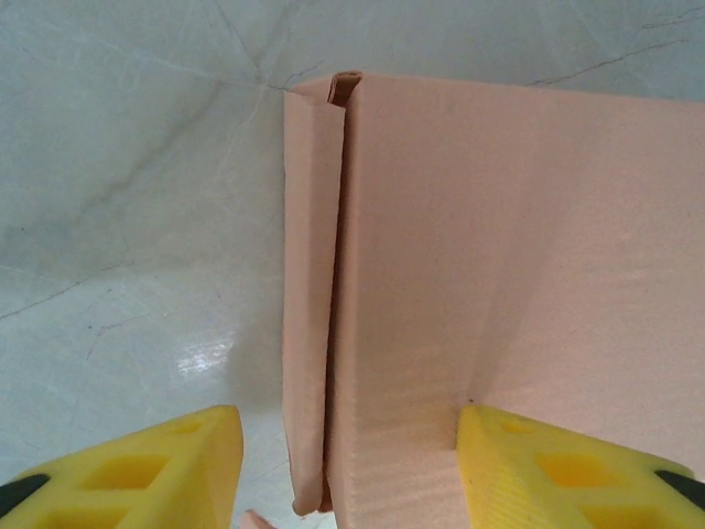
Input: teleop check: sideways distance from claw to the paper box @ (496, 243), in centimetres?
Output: Estimate: 3.0 cm to the right.
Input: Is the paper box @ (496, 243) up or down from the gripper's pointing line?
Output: Move up.
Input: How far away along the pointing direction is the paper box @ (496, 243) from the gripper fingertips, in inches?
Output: Approx. 0.5 in.
